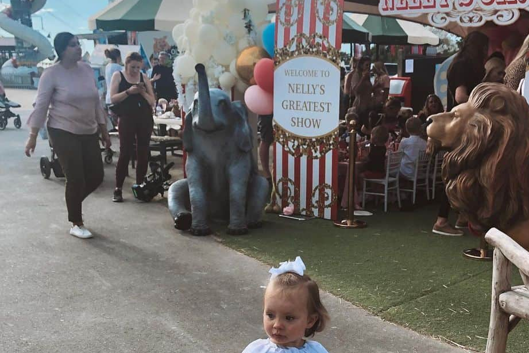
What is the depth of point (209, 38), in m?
7.36
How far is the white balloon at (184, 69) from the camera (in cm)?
759.0
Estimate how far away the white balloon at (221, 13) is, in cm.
746.1
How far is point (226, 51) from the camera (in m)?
7.49
